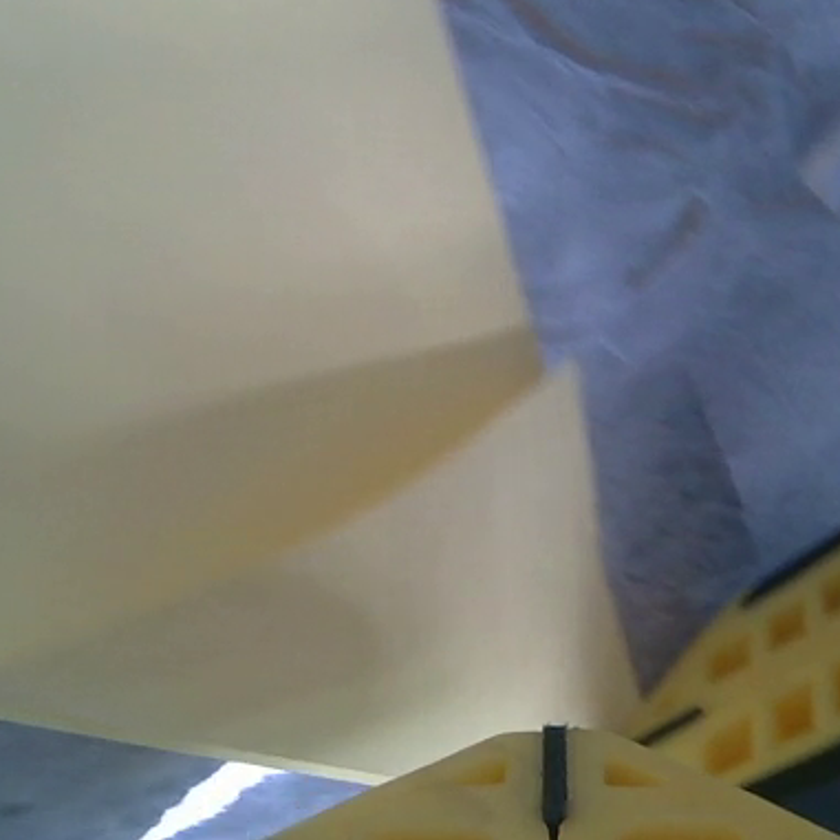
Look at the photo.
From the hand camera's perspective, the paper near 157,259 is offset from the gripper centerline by forty-nine millimetres up.
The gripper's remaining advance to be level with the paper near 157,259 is thirty-three millimetres.
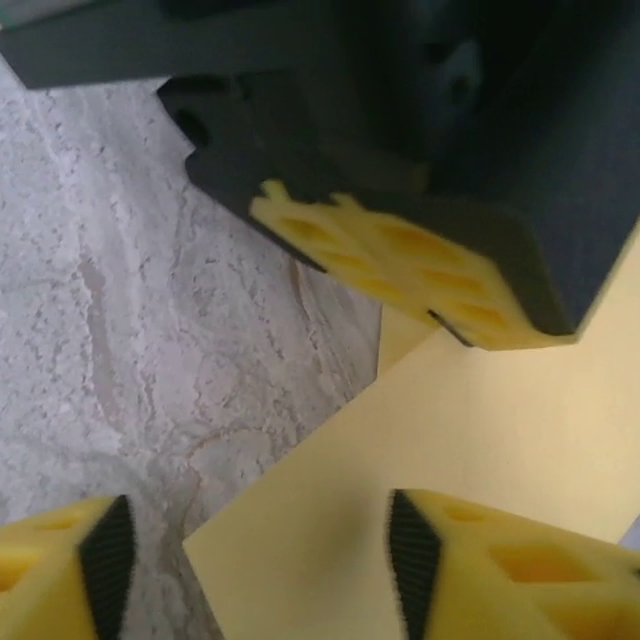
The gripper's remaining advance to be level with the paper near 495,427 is thirty millimetres.
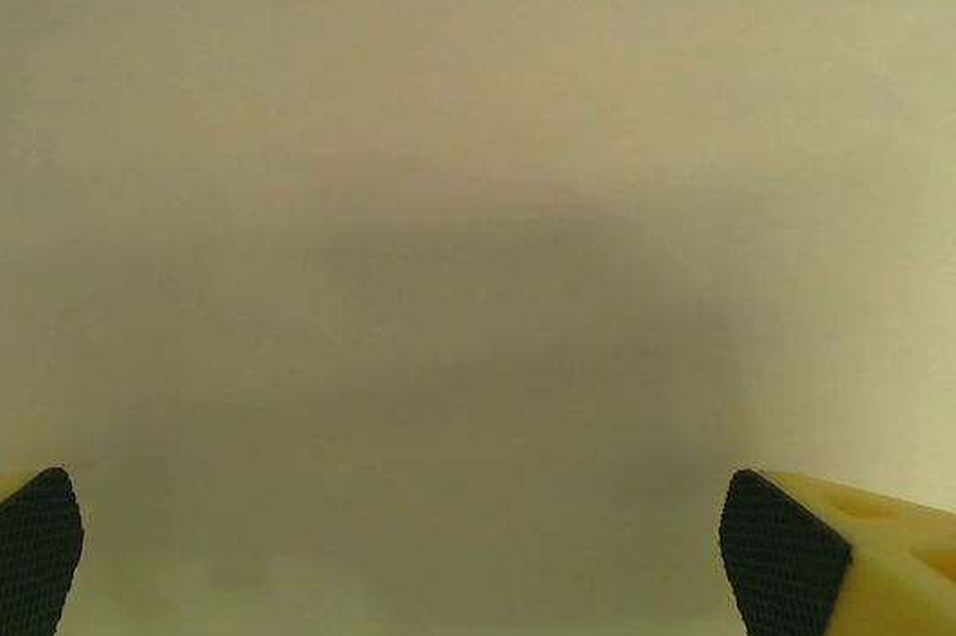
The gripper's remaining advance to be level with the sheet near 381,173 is twenty-two millimetres.
